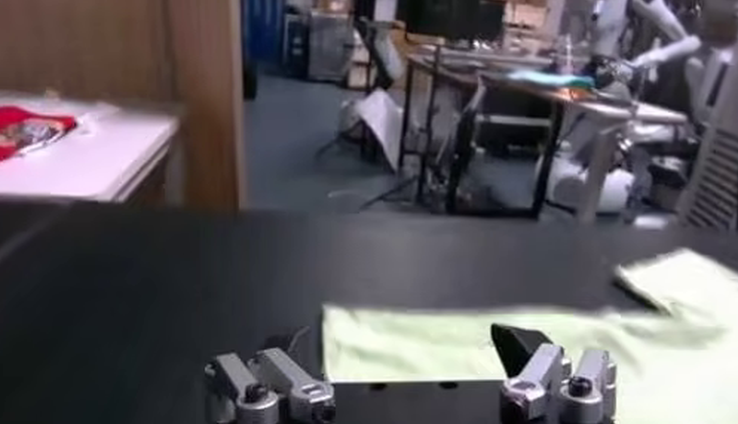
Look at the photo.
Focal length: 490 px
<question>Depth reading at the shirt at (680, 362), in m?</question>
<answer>0.39m</answer>
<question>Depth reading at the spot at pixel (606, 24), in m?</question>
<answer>2.60m</answer>
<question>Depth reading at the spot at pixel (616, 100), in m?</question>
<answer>1.72m</answer>
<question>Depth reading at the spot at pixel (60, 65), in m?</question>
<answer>1.23m</answer>
